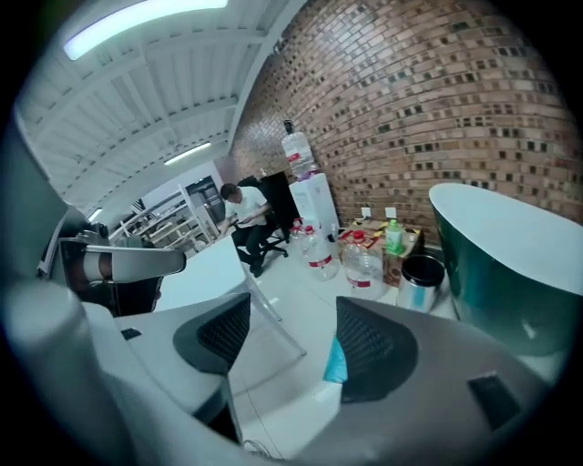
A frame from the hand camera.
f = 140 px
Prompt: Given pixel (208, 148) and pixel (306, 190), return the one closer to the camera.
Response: pixel (306, 190)

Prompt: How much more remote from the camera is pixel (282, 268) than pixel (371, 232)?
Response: 1.7 feet

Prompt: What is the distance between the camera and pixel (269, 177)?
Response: 6.2 feet

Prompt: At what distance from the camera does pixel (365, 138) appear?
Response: 2.8 feet

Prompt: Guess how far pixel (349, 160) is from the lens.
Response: 3.5 feet

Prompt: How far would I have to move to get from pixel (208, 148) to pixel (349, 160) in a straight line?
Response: 13.9 feet

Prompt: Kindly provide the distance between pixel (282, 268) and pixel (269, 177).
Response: 4.2 feet

